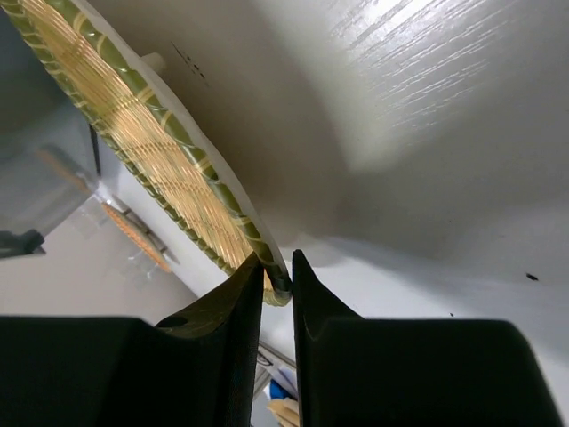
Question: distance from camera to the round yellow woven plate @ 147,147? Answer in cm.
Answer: approx. 17.7 cm

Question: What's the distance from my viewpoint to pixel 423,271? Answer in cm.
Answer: approx. 11.6 cm

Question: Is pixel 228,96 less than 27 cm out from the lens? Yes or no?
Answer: yes

